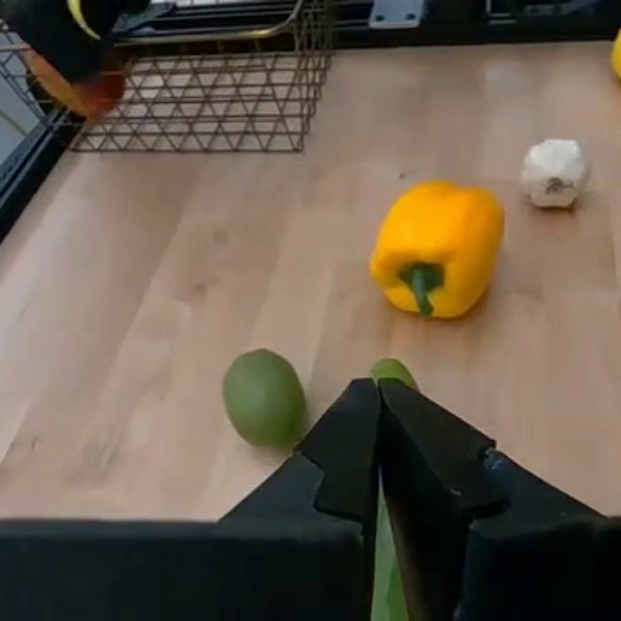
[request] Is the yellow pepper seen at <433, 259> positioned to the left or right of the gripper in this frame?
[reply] Right
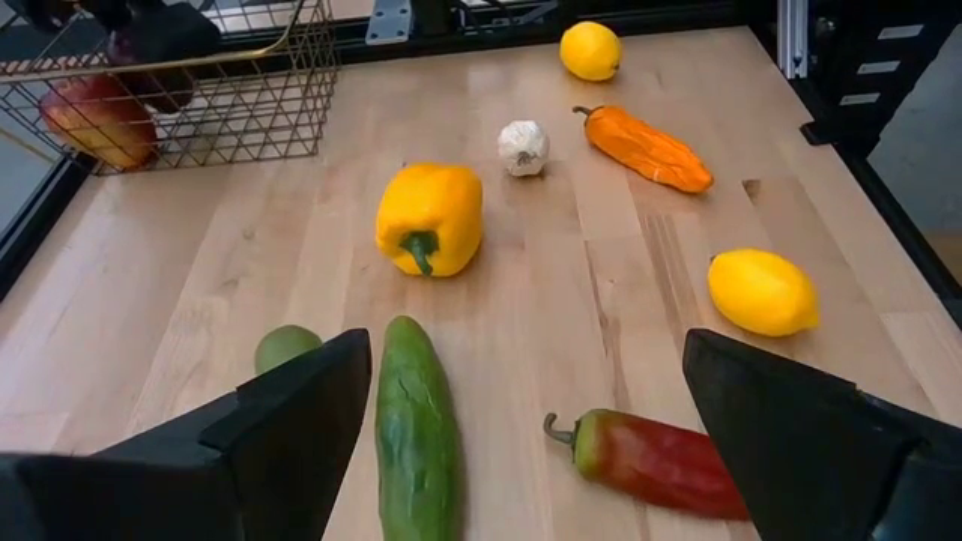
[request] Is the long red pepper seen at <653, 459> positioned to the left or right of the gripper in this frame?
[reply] Right
